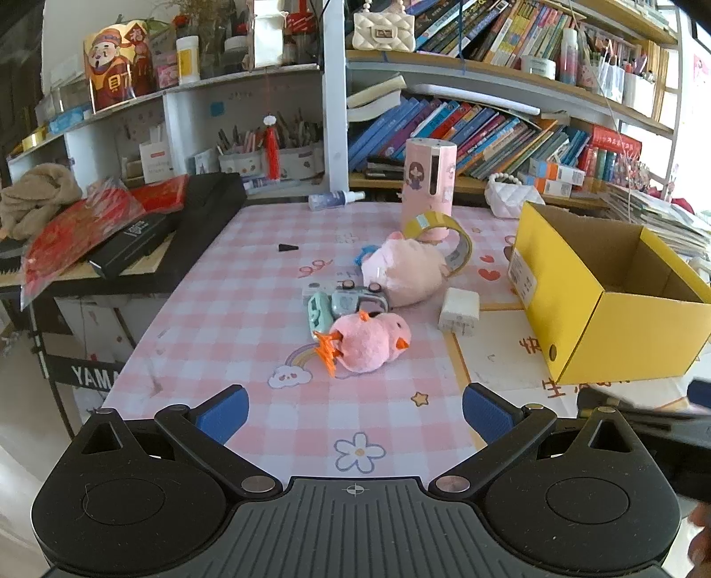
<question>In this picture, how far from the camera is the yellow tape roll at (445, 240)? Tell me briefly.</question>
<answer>From the viewpoint of this photo, the yellow tape roll at (445, 240) is 0.547m away.</answer>
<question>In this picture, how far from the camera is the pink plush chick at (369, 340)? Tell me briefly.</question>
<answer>From the viewpoint of this photo, the pink plush chick at (369, 340) is 0.290m away.</answer>
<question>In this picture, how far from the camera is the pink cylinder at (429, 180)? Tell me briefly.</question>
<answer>From the viewpoint of this photo, the pink cylinder at (429, 180) is 0.473m away.</answer>
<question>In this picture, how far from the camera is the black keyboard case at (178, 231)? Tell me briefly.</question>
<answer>From the viewpoint of this photo, the black keyboard case at (178, 231) is 0.523m away.</answer>
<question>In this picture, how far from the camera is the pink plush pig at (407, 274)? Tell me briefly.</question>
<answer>From the viewpoint of this photo, the pink plush pig at (407, 274) is 0.355m away.</answer>
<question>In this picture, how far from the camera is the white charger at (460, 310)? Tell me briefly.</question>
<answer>From the viewpoint of this photo, the white charger at (460, 310) is 0.352m away.</answer>
